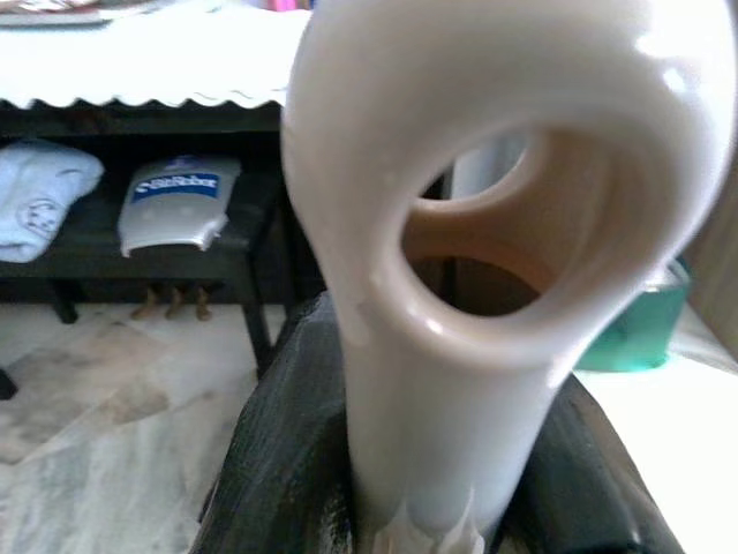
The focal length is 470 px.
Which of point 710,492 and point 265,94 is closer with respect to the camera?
point 265,94

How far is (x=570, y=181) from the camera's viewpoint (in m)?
0.063

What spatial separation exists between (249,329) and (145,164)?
0.354 m

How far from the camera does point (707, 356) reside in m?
1.085

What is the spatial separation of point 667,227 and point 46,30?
813mm

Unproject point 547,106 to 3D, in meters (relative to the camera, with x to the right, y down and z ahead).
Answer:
(0.018, -0.017, 0.048)

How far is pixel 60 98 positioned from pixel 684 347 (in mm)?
1353

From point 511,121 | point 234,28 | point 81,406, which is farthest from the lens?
point 81,406

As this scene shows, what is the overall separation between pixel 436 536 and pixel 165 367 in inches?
46.17

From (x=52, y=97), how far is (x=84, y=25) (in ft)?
0.384

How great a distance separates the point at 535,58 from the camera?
1.77 inches

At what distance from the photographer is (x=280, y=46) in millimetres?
624

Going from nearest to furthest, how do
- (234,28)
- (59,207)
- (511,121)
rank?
(511,121)
(234,28)
(59,207)

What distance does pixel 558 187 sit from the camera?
0.066 m

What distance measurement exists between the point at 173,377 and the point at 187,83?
0.695 metres

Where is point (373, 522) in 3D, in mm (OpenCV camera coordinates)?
(0, 34, 61)

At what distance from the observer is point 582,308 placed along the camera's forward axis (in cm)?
6.0

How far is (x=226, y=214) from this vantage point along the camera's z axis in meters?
0.777

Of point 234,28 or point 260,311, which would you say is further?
point 260,311

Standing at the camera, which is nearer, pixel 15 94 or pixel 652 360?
pixel 15 94

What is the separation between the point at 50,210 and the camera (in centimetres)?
75.4

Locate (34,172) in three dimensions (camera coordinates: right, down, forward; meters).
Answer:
(-0.570, -0.164, 0.775)

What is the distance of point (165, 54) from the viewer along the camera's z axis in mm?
632
